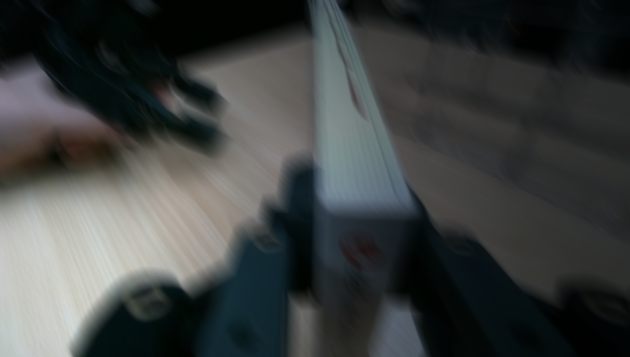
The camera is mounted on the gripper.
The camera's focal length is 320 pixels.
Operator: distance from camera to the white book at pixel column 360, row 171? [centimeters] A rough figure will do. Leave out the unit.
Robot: 7
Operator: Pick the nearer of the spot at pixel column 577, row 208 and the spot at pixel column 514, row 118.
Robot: spot at pixel column 577, row 208
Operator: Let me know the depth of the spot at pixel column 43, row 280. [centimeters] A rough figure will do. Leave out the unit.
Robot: 20
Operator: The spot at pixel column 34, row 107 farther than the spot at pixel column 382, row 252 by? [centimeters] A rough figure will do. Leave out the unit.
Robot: 15
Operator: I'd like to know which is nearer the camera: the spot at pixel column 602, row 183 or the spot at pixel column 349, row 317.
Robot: spot at pixel column 349, row 317
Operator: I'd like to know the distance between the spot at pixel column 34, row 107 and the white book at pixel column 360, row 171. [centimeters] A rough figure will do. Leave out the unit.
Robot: 26
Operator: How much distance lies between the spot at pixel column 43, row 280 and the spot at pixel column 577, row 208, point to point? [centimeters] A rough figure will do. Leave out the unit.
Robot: 35
